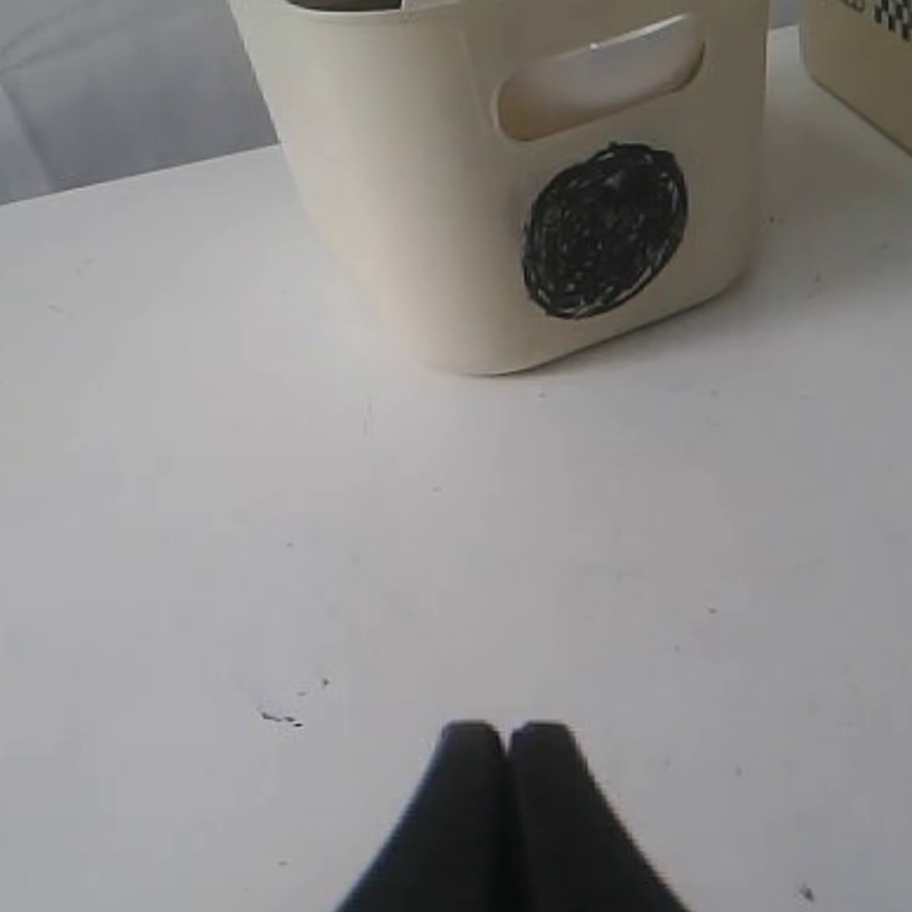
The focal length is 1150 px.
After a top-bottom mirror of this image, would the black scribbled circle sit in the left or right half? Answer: Right
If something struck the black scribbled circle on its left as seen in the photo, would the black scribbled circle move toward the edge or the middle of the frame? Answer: The edge
